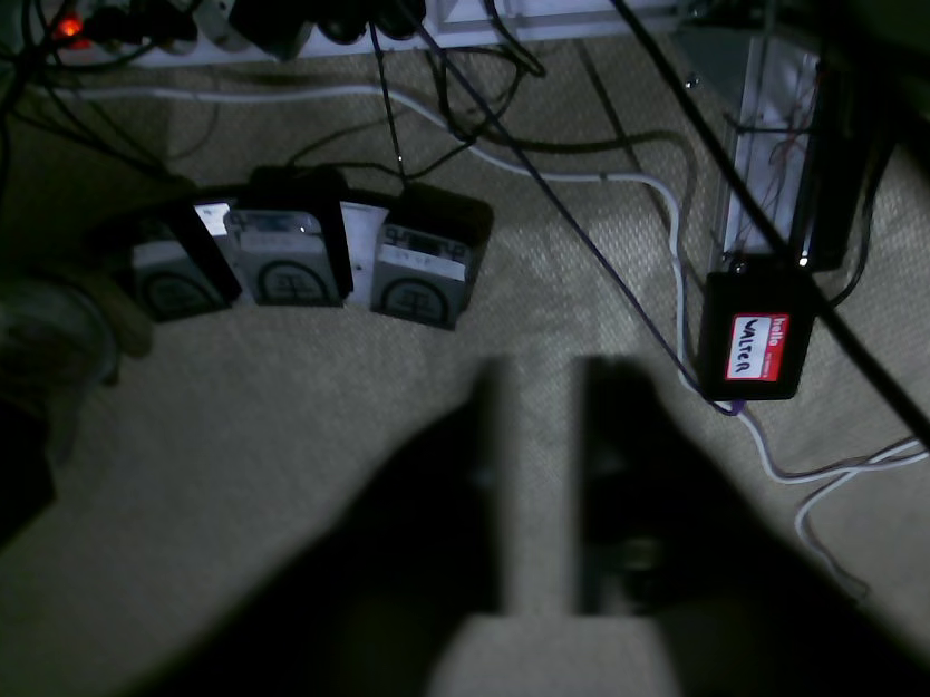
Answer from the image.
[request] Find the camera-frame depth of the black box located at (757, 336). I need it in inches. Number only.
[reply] 22.7
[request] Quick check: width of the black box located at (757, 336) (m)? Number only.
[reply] 0.102
